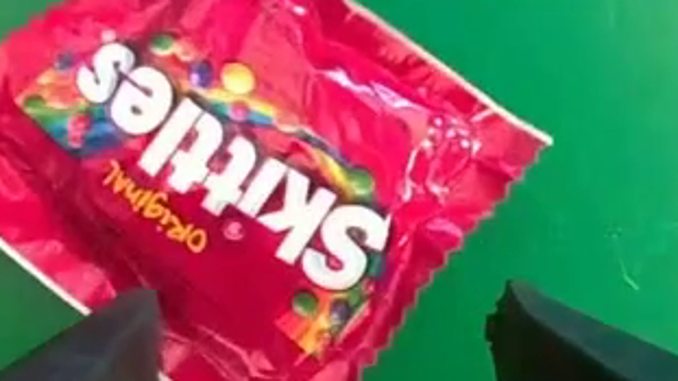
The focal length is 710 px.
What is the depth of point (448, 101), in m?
0.119
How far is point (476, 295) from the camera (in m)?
0.125
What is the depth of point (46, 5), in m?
0.126
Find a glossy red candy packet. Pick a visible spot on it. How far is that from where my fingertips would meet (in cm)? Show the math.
Where the fingertips would meet: at (337, 314), depth ≈ 10.9 cm
Glossy red candy packet: at (203, 142), depth ≈ 11.4 cm
Forward = object depth − fingertip depth = 11.4 − 10.9 = 0.5 cm
Right of the fingertips ≈ -2.1 cm
Down from the fingertips ≈ -2.7 cm
Distance = √(forward² + right² + down²) = √(0.5² + (-2.1)² + (-2.7)²) = 3.5 cm
